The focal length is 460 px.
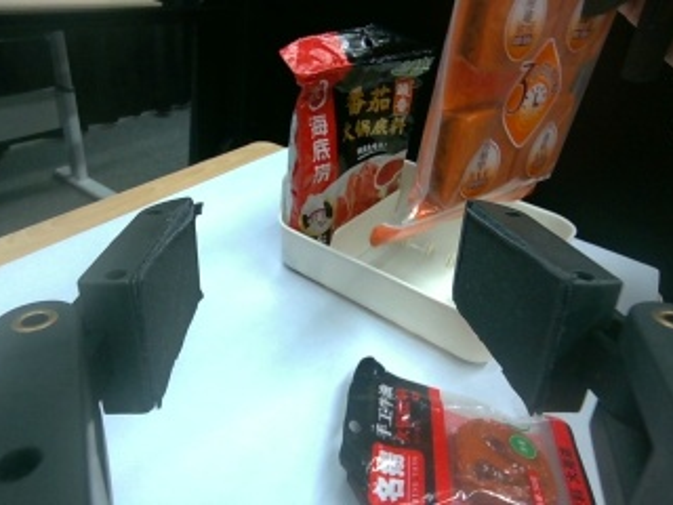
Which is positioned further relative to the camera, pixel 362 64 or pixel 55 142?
pixel 55 142

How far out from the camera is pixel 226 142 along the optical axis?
5.454 feet

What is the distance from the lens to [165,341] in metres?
0.082

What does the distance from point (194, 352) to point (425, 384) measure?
17.8cm

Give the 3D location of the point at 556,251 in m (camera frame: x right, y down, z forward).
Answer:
(0.040, 0.000, 0.087)

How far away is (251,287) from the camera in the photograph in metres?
0.415

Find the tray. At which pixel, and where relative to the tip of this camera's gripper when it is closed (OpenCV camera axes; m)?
(402,293), offset (0.056, 0.037, 0.262)

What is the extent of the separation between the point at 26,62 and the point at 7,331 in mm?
2335

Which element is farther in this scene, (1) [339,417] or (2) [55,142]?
(2) [55,142]

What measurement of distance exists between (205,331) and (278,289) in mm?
84

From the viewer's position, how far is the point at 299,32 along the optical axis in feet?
4.671

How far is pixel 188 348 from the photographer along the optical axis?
13.48 inches

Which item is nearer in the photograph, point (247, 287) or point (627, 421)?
point (627, 421)

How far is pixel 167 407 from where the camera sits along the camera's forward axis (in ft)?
0.973

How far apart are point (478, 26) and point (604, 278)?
17.4cm

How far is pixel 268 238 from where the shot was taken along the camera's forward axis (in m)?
0.488

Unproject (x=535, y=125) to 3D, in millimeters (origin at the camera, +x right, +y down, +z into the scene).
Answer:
(121, -78, 288)

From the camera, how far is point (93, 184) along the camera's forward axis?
5.790 ft

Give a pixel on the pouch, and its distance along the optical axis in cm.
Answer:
(459, 447), 29.3 cm
